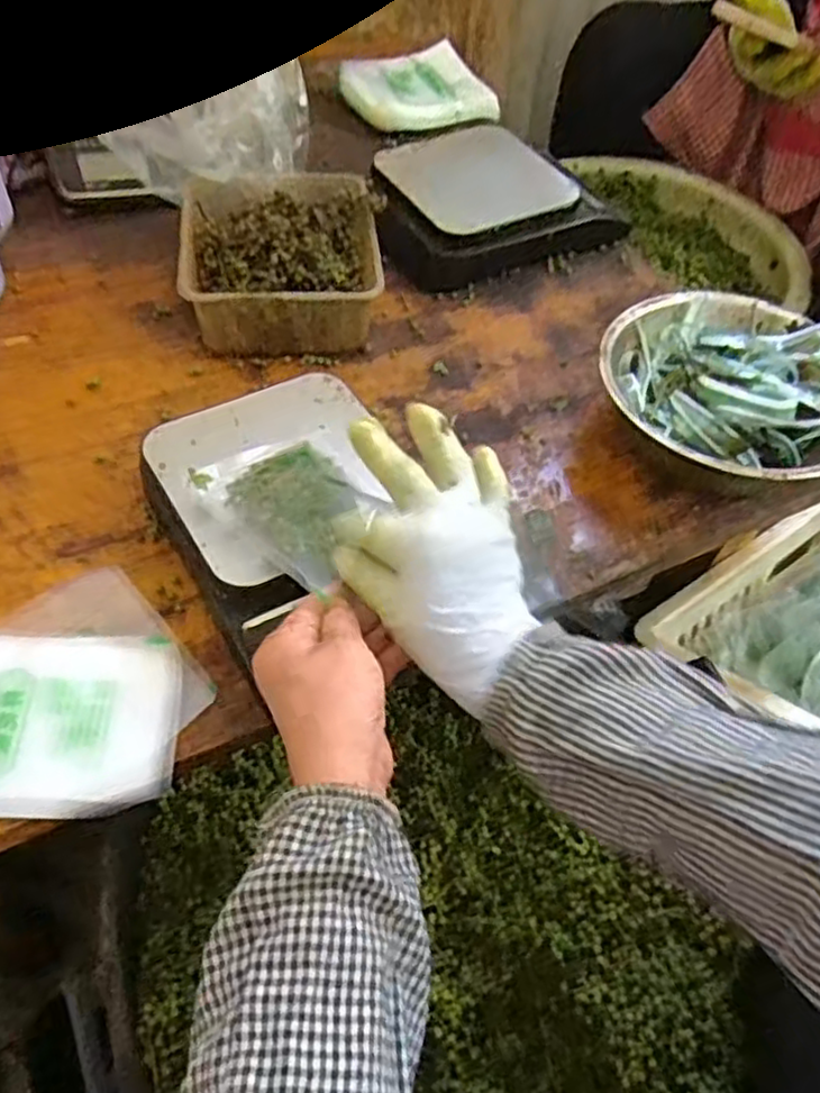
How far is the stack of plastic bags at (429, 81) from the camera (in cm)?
85.3
